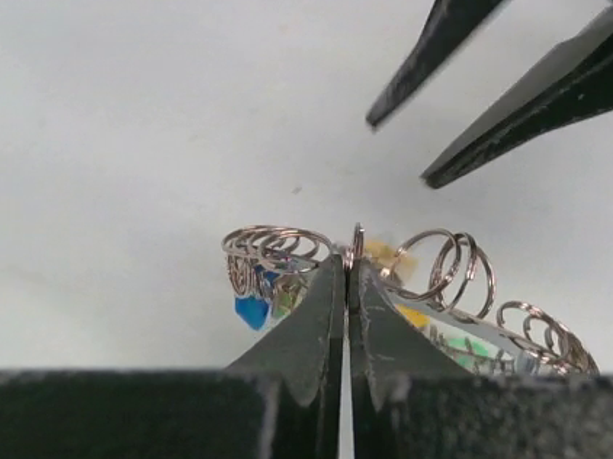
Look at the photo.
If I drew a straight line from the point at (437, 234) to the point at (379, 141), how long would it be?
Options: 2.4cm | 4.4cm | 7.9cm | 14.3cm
7.9cm
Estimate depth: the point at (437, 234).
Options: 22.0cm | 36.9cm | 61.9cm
36.9cm
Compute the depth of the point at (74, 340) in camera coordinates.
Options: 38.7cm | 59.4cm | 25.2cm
38.7cm
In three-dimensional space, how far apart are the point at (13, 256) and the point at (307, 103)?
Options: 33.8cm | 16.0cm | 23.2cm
23.2cm
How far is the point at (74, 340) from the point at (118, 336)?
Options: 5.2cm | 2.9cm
2.9cm
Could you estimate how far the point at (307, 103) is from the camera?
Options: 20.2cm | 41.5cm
41.5cm
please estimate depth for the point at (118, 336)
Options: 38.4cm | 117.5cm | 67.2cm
38.4cm
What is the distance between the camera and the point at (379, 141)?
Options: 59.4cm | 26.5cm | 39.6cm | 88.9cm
39.6cm
